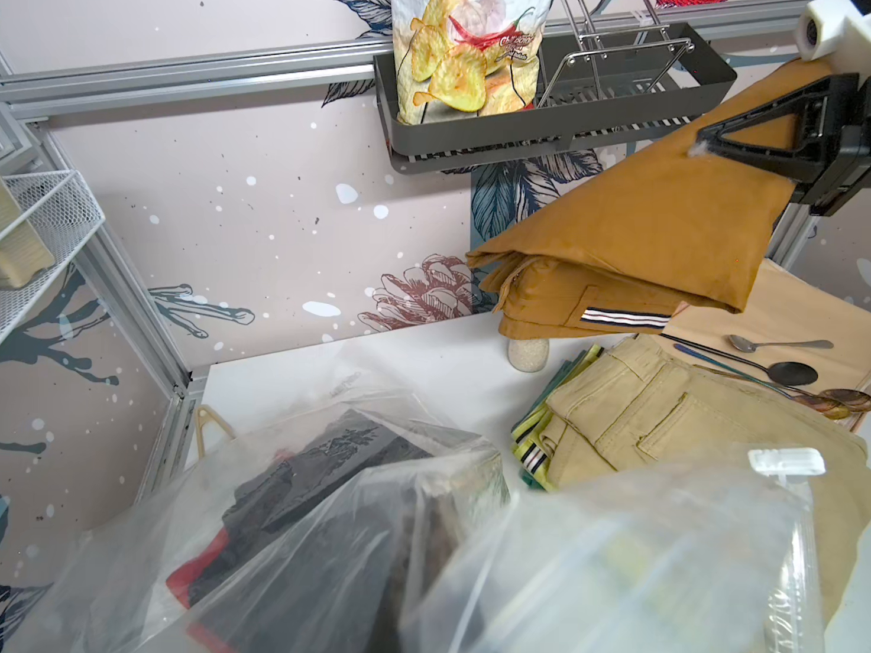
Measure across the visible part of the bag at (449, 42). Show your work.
Actual size ≈ 15.1 cm
Edge pixels: (393, 42), (540, 42)
Size in pixels = 540 - 393 = 147 px
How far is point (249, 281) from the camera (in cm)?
66.0
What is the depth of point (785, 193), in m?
0.28
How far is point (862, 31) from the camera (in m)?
0.28
